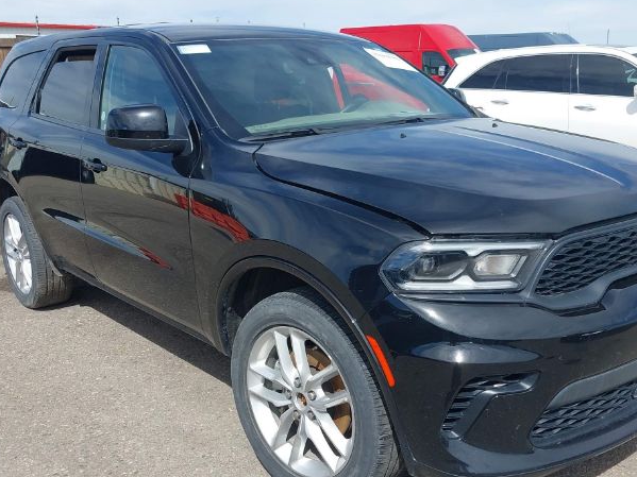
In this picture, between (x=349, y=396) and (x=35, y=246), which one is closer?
(x=349, y=396)

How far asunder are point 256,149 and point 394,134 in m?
0.63

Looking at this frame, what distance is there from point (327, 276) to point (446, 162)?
658 mm

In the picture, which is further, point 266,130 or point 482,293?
point 266,130

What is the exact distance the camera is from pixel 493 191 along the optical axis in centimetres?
246

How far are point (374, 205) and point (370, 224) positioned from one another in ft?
0.26

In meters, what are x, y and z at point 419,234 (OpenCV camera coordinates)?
(0.32, -0.01, 2.34)

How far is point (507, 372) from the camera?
7.39ft

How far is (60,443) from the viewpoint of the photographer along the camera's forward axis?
3.40m

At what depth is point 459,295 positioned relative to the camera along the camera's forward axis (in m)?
2.30

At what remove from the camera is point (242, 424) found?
3095 mm

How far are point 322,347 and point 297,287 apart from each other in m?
0.32

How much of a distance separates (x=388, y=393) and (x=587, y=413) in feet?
2.29

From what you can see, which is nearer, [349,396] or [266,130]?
[349,396]

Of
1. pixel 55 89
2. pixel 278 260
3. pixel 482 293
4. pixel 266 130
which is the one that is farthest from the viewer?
pixel 55 89

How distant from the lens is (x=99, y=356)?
4386mm

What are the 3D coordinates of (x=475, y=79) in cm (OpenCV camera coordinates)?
(202, -205, 953)

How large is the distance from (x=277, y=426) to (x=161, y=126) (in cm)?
134

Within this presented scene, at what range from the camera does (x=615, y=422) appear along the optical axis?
2529 mm

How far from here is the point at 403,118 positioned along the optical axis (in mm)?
3684

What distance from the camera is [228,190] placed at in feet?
9.71

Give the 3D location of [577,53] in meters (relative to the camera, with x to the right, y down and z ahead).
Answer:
(3.08, -2.20, 8.79)

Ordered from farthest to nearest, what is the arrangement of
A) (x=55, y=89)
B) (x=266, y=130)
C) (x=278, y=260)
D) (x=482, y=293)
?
1. (x=55, y=89)
2. (x=266, y=130)
3. (x=278, y=260)
4. (x=482, y=293)
